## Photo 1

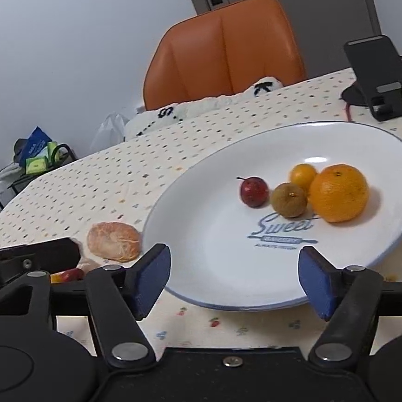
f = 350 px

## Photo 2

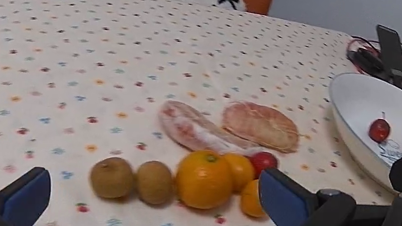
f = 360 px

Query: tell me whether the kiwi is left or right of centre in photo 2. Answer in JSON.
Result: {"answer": "left"}
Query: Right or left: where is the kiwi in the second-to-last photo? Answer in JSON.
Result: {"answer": "right"}
